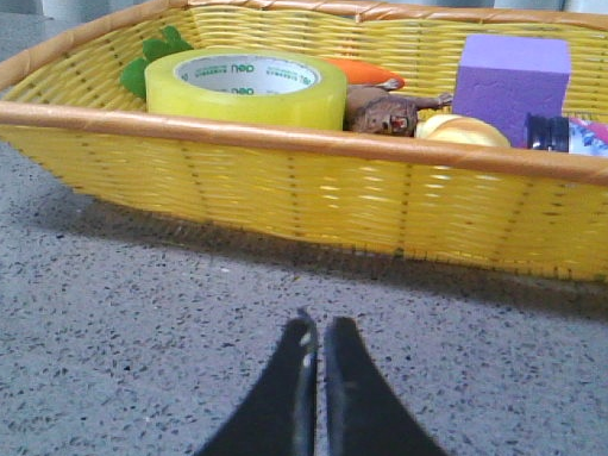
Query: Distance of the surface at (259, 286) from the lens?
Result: 25.5 centimeters
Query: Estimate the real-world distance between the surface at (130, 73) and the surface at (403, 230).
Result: 22.6 centimeters
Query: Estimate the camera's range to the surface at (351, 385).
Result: 8.8 centimeters
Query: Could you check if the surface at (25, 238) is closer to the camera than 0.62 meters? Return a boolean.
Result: true
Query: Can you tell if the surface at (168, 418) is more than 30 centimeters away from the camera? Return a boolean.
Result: false
